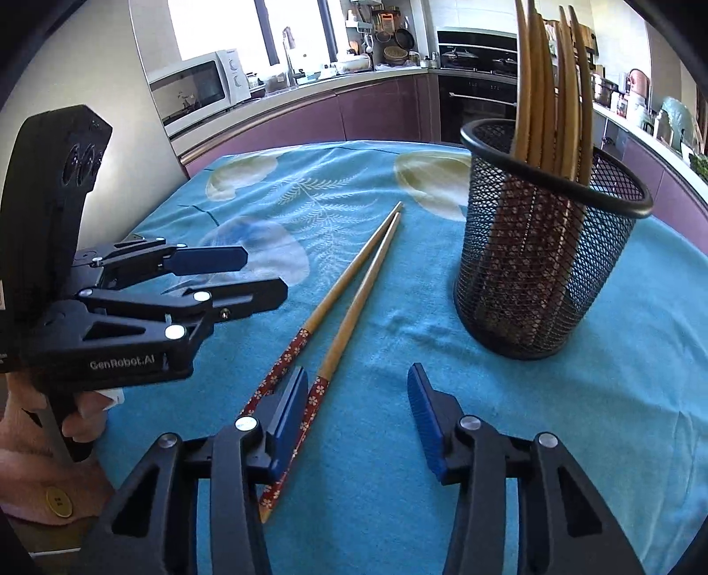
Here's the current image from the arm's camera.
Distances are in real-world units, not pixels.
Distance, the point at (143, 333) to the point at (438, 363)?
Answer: Roughly 131 mm
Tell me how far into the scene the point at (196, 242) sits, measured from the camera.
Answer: Roughly 248 mm
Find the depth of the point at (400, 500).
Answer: Roughly 92 mm
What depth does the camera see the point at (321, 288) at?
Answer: Roughly 175 mm
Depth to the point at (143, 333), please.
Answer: Roughly 73 mm
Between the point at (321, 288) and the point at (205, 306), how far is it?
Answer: Roughly 86 mm
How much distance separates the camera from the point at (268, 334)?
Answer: Roughly 158 mm
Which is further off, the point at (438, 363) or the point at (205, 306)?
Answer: The point at (438, 363)
